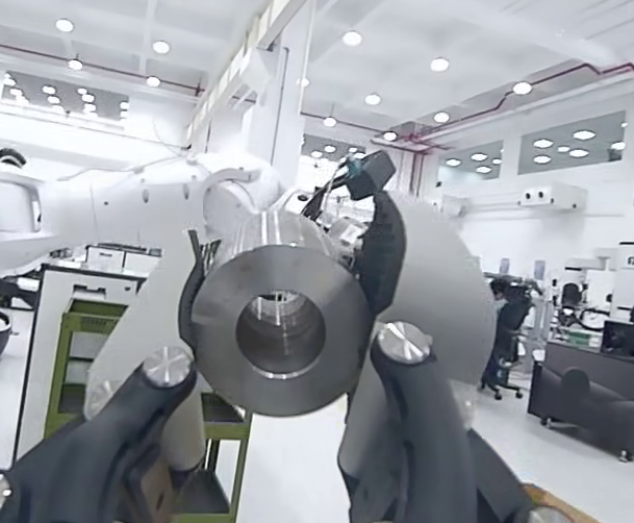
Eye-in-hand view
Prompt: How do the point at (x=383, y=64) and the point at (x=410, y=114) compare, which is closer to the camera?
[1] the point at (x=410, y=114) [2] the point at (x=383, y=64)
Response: 2

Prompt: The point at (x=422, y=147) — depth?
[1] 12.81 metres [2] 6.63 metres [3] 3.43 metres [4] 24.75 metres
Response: 2

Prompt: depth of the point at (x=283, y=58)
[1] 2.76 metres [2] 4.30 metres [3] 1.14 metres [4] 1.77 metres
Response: 2

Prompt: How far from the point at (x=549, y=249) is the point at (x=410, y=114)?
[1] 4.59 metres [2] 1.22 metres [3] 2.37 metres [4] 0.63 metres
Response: 3

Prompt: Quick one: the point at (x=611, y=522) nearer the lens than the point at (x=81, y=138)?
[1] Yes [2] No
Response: 1

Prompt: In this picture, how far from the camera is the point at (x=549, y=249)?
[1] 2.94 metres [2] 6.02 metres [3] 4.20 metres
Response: 2

